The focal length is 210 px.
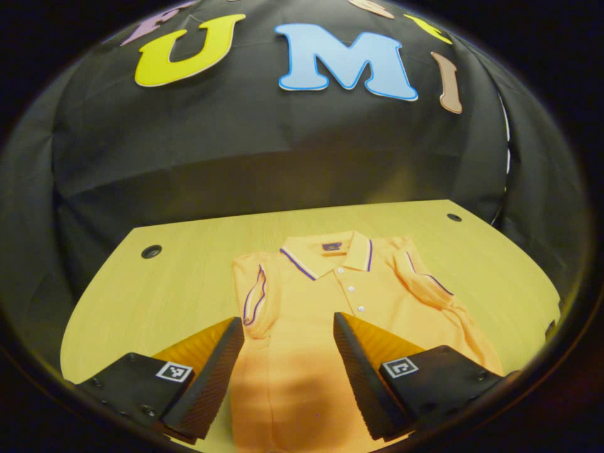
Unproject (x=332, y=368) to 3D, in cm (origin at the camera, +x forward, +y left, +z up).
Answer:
(17.3, -3.9, -18.2)

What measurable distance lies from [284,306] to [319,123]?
1.495 feet

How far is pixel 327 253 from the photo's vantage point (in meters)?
0.37

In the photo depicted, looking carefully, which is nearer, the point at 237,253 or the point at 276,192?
the point at 237,253

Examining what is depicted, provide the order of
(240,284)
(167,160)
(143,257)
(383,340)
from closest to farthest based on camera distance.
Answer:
(383,340), (240,284), (143,257), (167,160)

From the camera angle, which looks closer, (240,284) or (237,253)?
(240,284)

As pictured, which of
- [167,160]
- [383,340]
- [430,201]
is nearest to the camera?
[383,340]

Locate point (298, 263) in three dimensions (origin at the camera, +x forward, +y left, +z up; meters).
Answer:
(0.343, 0.006, -0.074)

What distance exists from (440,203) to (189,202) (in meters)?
0.83

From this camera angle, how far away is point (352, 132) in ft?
1.51

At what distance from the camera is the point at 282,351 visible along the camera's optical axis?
19.5cm

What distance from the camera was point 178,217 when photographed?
0.51m

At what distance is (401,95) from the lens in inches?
15.71

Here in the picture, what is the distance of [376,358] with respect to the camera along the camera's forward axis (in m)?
0.08

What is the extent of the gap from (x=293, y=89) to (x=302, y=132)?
13.0 centimetres

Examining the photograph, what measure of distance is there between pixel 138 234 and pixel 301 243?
1.517 feet

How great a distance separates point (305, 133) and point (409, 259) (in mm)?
392

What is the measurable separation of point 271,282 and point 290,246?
103 mm

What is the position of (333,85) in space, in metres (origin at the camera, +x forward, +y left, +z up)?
(0.380, -0.086, 0.399)

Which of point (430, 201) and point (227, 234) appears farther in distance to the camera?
point (430, 201)

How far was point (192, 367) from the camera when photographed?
2.46 inches

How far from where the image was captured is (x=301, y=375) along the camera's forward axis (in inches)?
6.48

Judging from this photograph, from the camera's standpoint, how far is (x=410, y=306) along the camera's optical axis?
0.793ft
